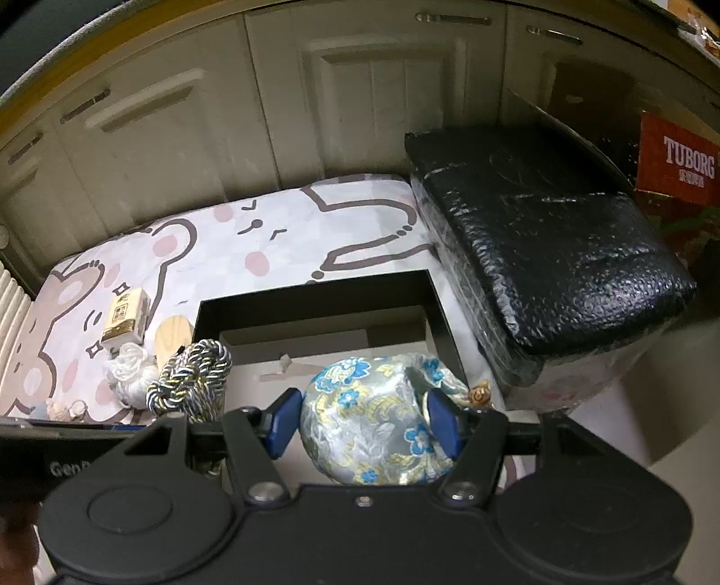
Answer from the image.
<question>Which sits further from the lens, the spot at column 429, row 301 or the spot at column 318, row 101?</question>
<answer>the spot at column 318, row 101</answer>
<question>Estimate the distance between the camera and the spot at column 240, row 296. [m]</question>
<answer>0.268m</answer>
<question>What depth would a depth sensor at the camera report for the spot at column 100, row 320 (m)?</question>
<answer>0.367m</answer>
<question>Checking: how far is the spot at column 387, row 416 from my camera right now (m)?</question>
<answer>0.124m</answer>
